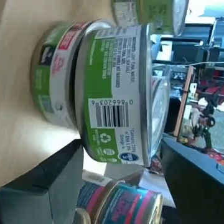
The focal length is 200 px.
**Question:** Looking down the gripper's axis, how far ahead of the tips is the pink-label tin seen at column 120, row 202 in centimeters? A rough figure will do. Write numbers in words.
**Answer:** Four centimetres

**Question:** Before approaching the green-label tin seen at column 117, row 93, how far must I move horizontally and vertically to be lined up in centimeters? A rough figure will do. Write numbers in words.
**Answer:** Zero centimetres left; three centimetres up

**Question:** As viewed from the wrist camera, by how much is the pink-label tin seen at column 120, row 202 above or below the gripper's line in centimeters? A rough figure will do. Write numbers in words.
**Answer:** Eight centimetres down

